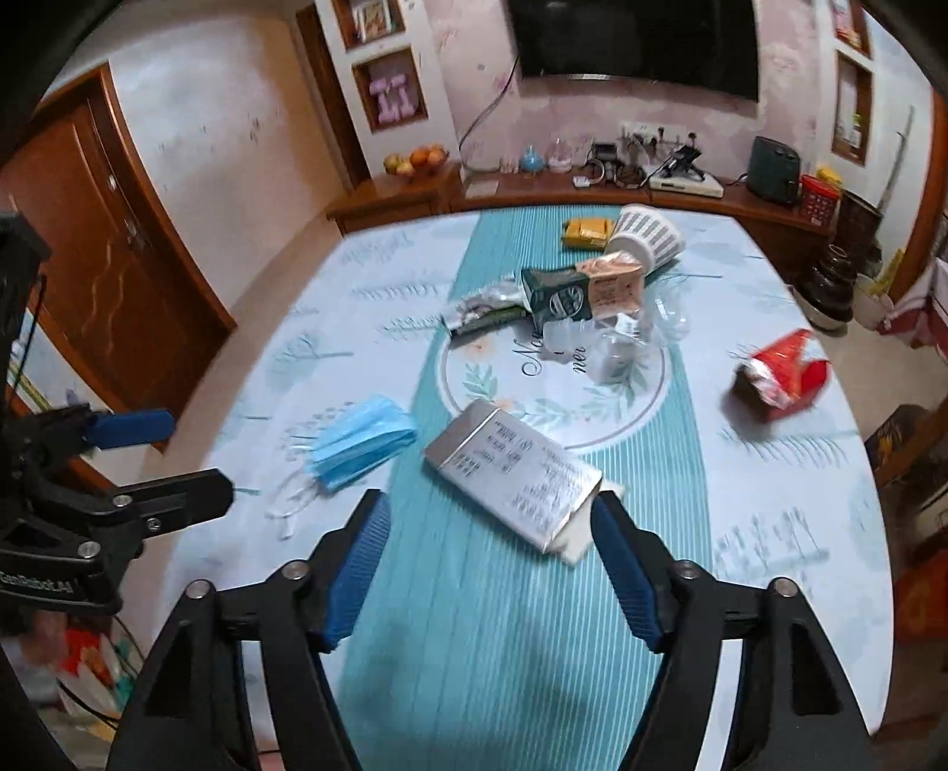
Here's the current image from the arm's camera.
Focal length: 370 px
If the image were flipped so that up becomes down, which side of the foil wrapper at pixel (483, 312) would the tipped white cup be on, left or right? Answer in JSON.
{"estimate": "right"}

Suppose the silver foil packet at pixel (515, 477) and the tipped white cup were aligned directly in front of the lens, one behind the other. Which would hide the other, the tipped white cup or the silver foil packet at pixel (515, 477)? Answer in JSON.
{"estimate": "the silver foil packet"}

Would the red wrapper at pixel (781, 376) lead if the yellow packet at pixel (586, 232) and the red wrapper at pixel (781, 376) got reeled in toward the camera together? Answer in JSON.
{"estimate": "yes"}

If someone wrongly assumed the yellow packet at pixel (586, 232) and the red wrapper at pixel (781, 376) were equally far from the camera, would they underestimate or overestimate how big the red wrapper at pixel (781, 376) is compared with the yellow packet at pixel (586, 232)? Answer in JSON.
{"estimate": "overestimate"}

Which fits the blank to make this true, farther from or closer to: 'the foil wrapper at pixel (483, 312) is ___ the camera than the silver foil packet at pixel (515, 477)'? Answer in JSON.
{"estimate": "farther from"}

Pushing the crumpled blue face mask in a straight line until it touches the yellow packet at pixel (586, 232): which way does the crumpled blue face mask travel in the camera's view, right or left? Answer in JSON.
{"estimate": "right"}

